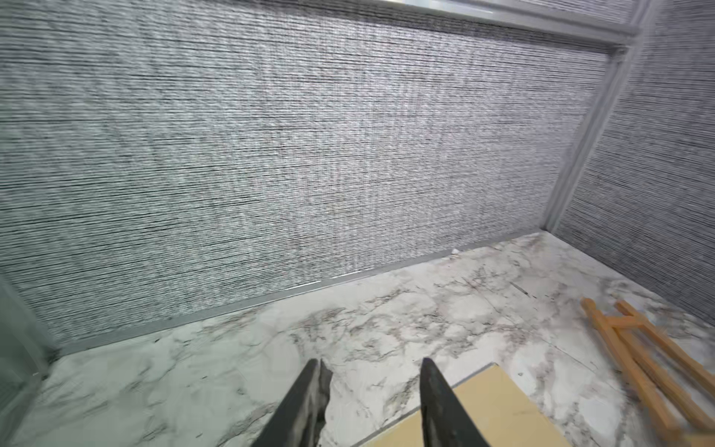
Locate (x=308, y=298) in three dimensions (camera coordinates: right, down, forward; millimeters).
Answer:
(-109, 130, 487)

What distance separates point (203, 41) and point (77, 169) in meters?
0.23

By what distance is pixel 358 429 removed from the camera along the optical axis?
1.041 feet

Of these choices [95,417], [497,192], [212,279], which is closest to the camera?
[95,417]

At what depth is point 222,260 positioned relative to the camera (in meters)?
0.46

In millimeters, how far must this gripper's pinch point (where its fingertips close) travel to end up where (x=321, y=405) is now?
299

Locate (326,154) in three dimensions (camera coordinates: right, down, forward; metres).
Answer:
(-0.068, -0.123, 0.451)

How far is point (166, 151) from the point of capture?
355mm

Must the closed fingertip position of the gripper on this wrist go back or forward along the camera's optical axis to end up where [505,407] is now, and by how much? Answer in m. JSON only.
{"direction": "forward", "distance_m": 0.248}

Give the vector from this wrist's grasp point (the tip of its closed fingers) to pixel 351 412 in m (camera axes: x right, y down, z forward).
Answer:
(-0.017, 0.181, 0.237)

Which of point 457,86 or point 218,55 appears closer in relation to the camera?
point 218,55

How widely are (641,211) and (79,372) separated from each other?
111.3 cm

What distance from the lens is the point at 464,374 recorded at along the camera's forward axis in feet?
1.25

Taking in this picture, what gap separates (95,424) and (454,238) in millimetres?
710

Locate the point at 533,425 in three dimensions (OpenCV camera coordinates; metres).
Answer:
(0.221, 0.244, 0.327)

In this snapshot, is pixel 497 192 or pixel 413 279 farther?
pixel 497 192

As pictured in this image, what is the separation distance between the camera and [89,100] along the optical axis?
302 millimetres

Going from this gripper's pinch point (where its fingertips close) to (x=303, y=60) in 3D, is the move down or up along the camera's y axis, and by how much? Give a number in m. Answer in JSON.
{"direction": "up", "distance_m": 0.282}

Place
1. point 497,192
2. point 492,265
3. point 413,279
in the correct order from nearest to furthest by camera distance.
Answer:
point 413,279, point 492,265, point 497,192

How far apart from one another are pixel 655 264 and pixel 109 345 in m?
1.10

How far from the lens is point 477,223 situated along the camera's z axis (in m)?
0.69

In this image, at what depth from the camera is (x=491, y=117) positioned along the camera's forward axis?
549 millimetres

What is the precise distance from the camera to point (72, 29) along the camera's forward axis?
0.27 metres

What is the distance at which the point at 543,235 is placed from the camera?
2.356 ft

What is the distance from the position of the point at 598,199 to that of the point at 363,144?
0.65 m

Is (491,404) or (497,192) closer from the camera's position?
(491,404)

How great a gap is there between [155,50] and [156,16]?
0.03 meters
